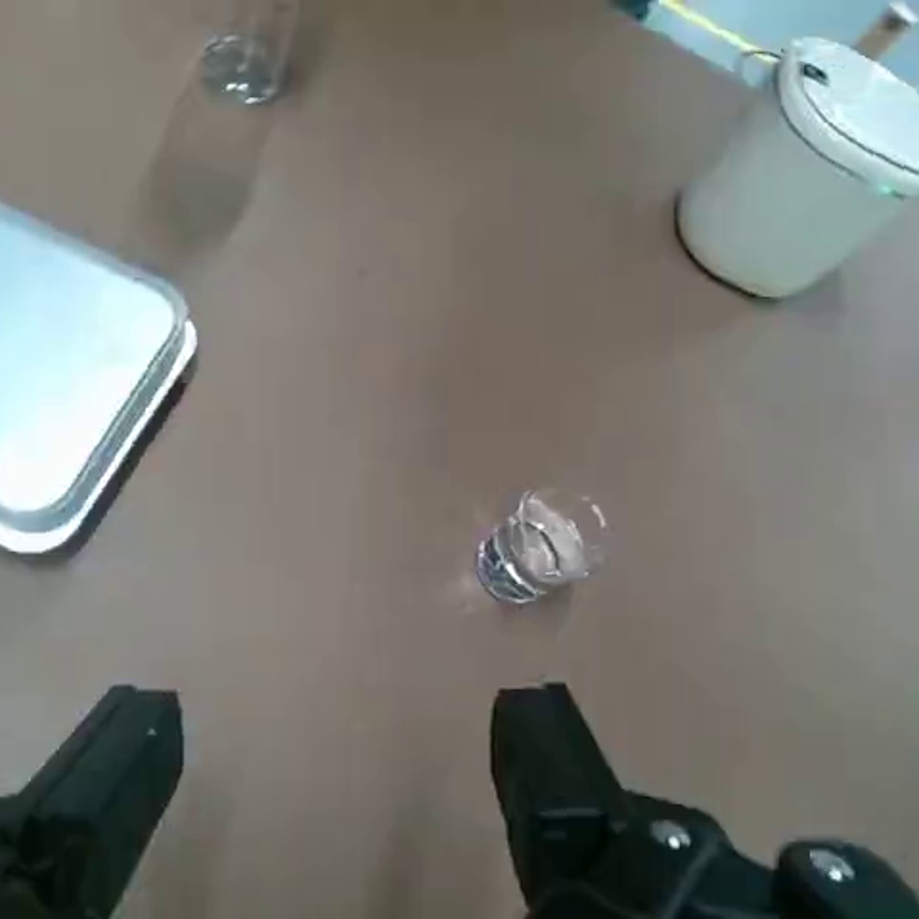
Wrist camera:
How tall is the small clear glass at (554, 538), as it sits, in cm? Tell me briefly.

I'd say 5 centimetres.

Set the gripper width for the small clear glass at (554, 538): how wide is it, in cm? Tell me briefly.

Just about 5 centimetres.

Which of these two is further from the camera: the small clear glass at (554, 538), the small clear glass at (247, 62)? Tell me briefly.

The small clear glass at (247, 62) is the farther one.

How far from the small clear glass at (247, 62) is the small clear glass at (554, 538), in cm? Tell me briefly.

About 37 centimetres.

